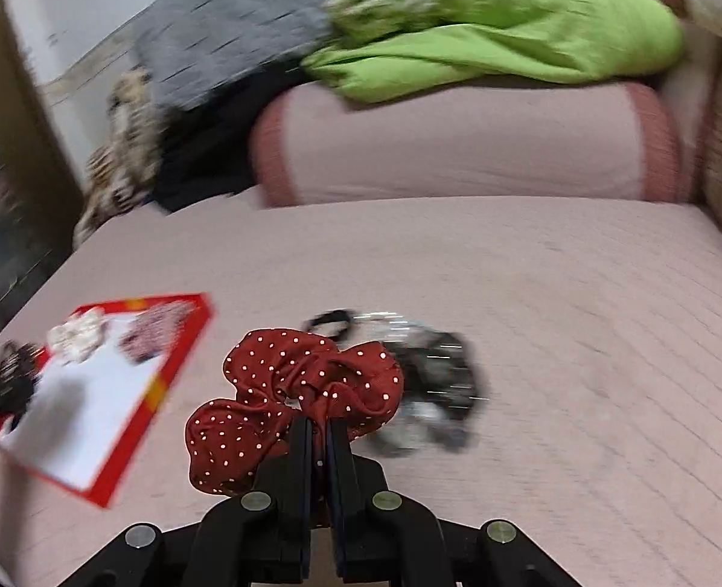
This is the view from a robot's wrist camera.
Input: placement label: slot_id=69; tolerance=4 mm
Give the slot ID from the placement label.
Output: The slot ID is 69.
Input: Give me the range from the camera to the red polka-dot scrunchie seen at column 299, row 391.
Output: 12.8 cm
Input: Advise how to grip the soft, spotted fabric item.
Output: Pinch a gathered fold gently.
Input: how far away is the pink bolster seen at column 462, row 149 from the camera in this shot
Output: 54.2 cm
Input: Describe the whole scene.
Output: The view looks across a pale pink bed or couch with a bolster and some piled fabrics at the back, including a bright green one. A black gripper in the foreground is at a dark red fabric piece with white dots. A red-edged board with a white surface lies to the left with a few small items on it, and a blurry cluster of dark and clear items sits behind the gripper.
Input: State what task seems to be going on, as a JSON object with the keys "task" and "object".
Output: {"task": "picking up and sorting hair accessories", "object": "red scrunchie with white dots"}
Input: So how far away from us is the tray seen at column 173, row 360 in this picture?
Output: 33.3 cm
